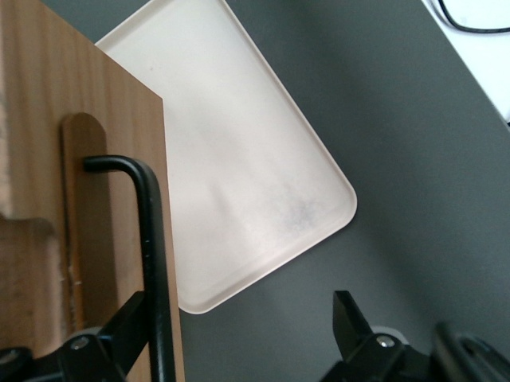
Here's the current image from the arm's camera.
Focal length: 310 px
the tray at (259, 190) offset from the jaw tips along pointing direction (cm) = 24
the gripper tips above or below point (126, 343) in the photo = above
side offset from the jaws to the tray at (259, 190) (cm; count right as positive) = 1
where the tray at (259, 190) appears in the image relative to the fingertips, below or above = above
